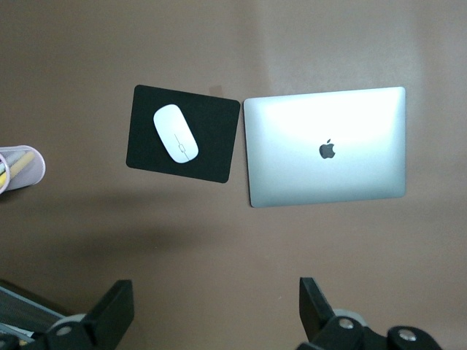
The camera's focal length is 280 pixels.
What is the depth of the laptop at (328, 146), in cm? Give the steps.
Actual size ≈ 30.3 cm
Endpoints: (246, 153), (405, 141)
Size in the image = sqrt((405 - 246)^2 + (153 - 141)^2) = 159 px
Distance from the camera = focal length * actual size / size in the image = 280 * 30.3 / 159 = 53.4 cm
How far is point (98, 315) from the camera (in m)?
0.115
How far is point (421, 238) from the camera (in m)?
0.564
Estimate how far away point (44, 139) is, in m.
0.556
